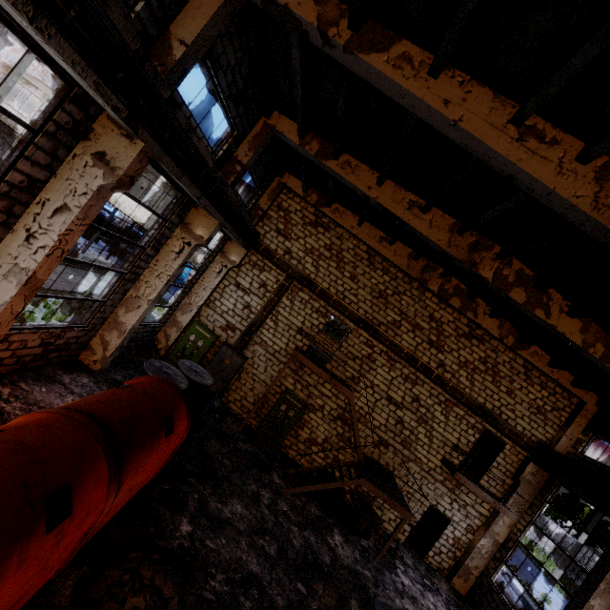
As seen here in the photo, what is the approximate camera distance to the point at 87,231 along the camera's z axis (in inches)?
1046

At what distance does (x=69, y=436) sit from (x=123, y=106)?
16.9 ft

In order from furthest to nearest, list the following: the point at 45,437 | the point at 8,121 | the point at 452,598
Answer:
the point at 8,121
the point at 452,598
the point at 45,437

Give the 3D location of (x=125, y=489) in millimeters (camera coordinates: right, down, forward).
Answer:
(-3231, 3316, 5484)

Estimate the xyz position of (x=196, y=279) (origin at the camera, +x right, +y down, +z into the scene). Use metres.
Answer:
(-5.02, -1.17, 14.16)

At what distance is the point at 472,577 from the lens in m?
13.5

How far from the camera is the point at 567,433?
1364 cm

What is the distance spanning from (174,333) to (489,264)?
13105 millimetres

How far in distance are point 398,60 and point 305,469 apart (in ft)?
44.3

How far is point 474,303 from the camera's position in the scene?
46.0 ft

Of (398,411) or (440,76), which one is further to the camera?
(398,411)

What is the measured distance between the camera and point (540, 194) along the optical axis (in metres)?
5.64

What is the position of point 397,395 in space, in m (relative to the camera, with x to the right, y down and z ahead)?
(4.36, 4.22, 14.30)

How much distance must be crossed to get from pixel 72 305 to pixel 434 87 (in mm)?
16281

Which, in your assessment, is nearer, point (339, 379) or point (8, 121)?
point (339, 379)

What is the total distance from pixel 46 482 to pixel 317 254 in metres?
12.4

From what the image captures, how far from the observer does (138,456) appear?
5684 mm

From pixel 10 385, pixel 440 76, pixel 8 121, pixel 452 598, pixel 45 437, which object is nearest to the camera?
pixel 45 437

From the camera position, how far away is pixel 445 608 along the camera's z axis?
11.6 metres

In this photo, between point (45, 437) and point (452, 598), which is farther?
point (452, 598)

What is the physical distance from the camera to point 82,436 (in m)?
4.73

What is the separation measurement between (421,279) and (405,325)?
7.41 ft

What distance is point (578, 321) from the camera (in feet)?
31.7
